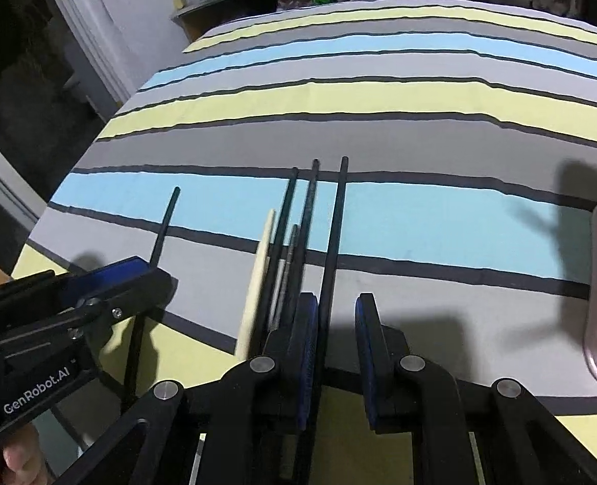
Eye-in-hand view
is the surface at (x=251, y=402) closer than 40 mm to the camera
No
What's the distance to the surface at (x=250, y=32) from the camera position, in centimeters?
37.6 cm from the camera.
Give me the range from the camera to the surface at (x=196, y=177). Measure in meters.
0.213 m from the camera.
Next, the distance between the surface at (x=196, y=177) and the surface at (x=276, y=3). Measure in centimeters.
It's about 121.1 cm.
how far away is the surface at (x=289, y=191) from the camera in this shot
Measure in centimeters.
Its depth is about 17.6 cm.
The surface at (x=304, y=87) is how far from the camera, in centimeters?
23.5 cm.
